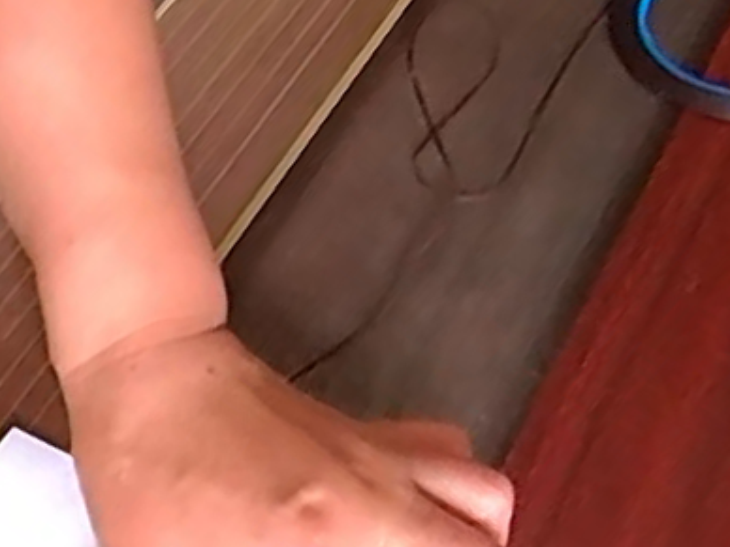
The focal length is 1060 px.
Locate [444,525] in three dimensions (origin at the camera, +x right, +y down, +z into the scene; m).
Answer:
(0.021, 0.068, 0.284)

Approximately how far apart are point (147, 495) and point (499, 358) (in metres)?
0.143

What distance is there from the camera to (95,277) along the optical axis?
0.291 metres

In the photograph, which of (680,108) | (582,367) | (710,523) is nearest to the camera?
(710,523)

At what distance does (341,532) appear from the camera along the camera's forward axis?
0.272m

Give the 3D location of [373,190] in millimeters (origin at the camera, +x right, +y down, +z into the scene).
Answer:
(3, -32, 415)

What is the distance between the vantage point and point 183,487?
0.270 m

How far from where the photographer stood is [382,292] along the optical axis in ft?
1.265

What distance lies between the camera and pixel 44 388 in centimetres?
34.8

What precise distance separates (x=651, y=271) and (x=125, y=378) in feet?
0.652

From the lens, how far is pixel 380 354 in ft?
1.203

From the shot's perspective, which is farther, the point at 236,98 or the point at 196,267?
the point at 236,98

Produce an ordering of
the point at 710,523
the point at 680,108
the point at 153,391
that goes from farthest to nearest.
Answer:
the point at 680,108, the point at 710,523, the point at 153,391

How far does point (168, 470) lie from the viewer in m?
0.272

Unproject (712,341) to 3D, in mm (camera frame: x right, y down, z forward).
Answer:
(119, 24, 373)

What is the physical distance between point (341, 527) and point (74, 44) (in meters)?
0.154

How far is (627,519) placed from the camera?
33.6 cm

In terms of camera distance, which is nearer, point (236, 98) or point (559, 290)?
point (559, 290)

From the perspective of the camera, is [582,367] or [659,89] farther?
[659,89]

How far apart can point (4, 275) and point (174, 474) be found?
0.473ft

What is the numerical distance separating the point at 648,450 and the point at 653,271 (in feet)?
0.228

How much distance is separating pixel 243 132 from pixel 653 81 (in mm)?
183

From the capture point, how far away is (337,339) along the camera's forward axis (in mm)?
376
